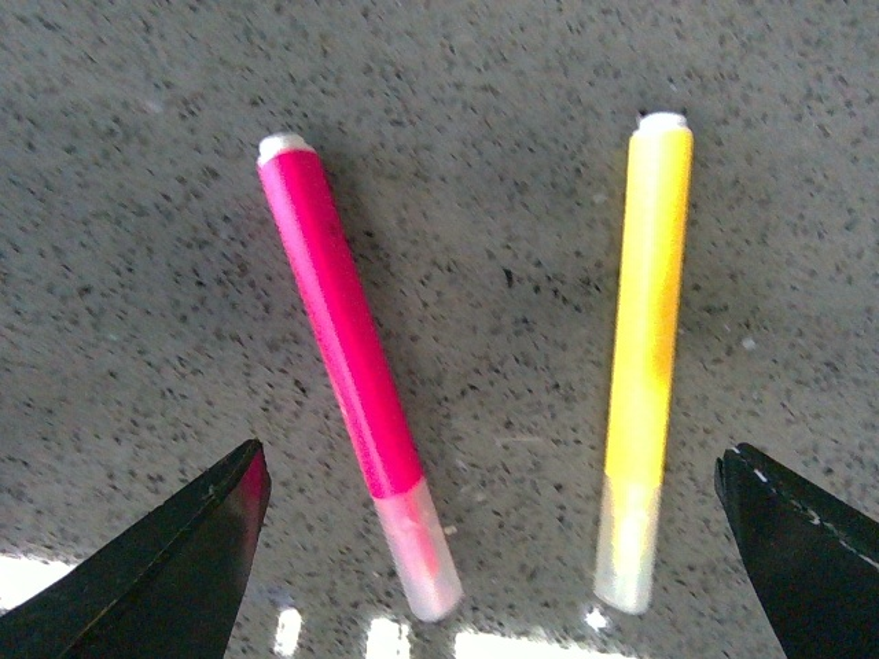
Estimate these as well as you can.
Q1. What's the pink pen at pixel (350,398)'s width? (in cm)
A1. 1.5 cm

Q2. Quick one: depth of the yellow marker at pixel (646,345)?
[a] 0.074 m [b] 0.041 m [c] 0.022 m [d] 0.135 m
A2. d

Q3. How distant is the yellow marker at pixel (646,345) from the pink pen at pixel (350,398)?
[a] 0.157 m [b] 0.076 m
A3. b

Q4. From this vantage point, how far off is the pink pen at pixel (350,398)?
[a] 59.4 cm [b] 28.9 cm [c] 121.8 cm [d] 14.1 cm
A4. d

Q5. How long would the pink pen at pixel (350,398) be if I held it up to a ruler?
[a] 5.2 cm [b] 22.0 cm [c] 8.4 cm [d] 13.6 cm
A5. d

